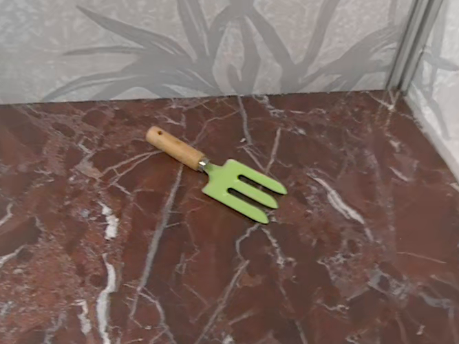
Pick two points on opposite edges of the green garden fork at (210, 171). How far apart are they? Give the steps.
True size ~ 18.8 cm
Edges: (145, 137), (277, 206)
Size in pixels = sqrt((277 - 145)**2 + (206 - 137)**2) = 149 px
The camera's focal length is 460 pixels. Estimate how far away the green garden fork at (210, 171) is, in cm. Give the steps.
Depth = focal length * true size / size in pixels = 460 * 18.8 / 149 = 58.0 cm
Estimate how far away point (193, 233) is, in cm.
53.3
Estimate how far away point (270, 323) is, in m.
0.472
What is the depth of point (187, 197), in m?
0.569
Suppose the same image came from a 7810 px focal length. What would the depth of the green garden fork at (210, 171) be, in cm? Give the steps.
Depth = focal length * true size / size in pixels = 7810 * 18.8 / 149 = 985.4 cm
